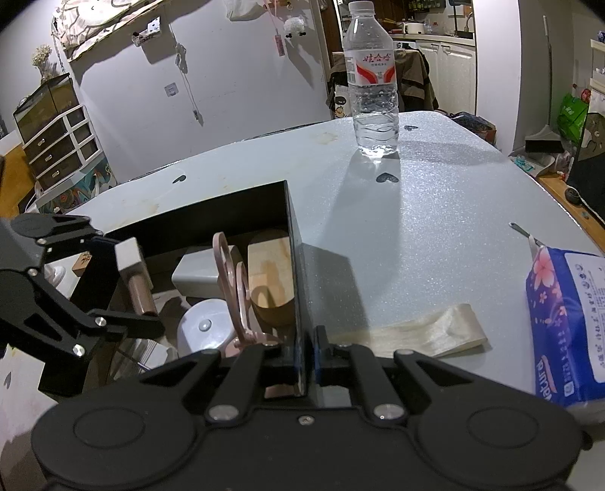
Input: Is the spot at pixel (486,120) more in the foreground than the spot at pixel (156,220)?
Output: no
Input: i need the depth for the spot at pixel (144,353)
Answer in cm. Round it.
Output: 18 cm
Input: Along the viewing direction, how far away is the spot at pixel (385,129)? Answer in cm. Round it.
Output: 34 cm
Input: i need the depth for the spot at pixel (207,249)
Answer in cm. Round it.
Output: 24 cm
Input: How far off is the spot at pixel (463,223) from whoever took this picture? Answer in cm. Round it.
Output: 25 cm
